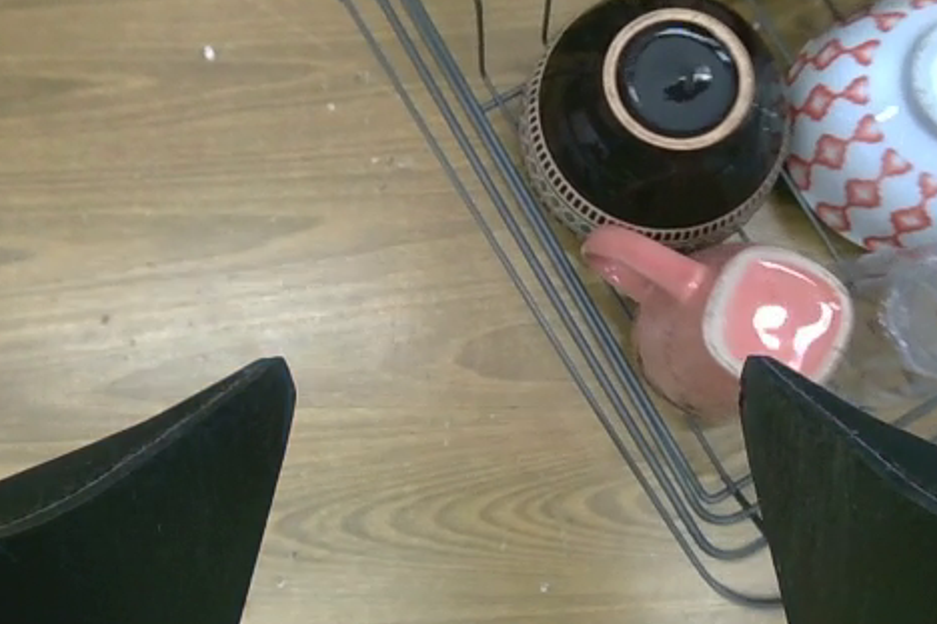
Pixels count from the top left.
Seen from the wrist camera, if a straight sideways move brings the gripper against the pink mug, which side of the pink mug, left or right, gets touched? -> left
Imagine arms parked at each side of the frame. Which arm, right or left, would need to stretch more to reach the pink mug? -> left
